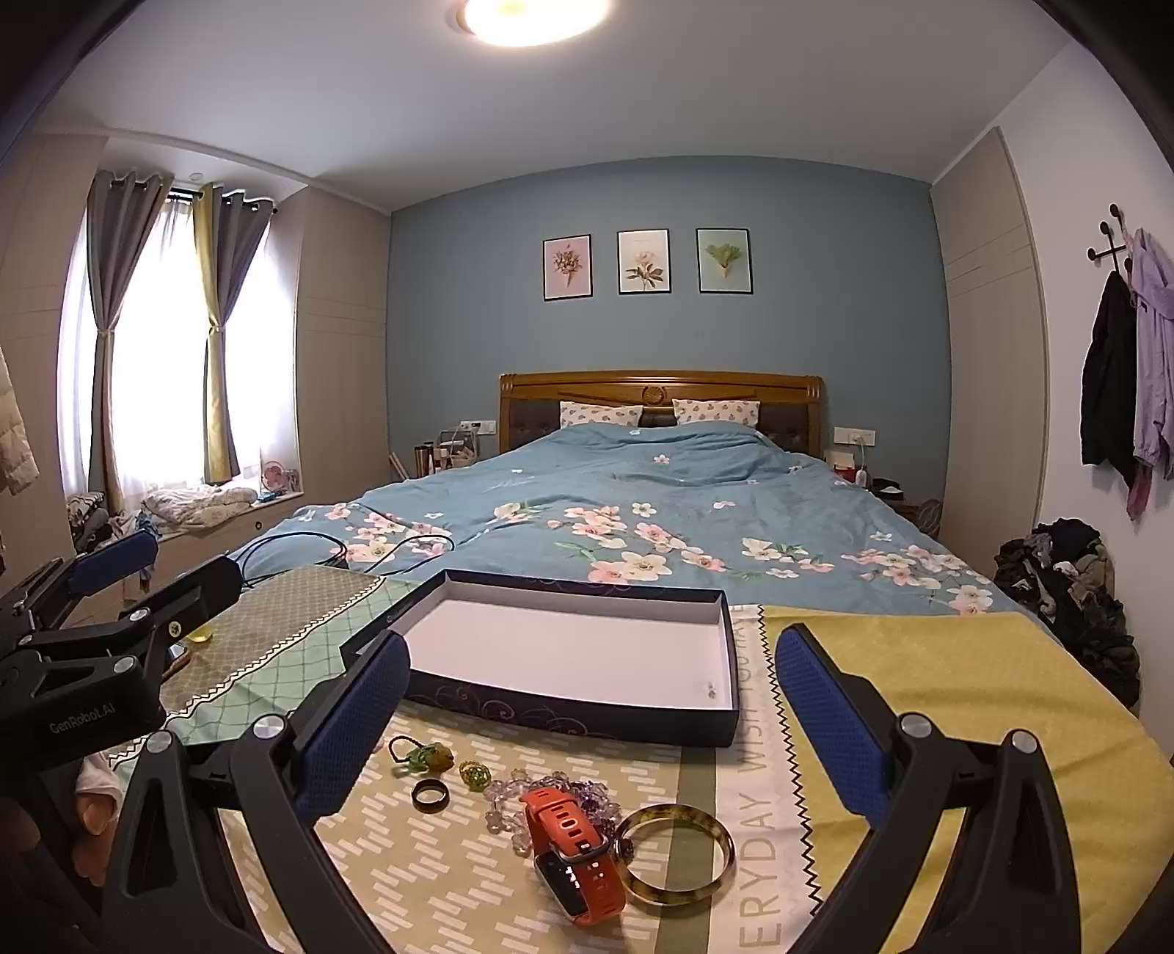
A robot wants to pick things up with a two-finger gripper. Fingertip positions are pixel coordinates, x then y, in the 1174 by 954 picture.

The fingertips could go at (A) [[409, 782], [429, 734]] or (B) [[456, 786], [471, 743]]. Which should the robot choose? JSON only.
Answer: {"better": "A", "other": "misses"}

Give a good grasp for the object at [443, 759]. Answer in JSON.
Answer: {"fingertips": [[418, 779], [436, 739]]}

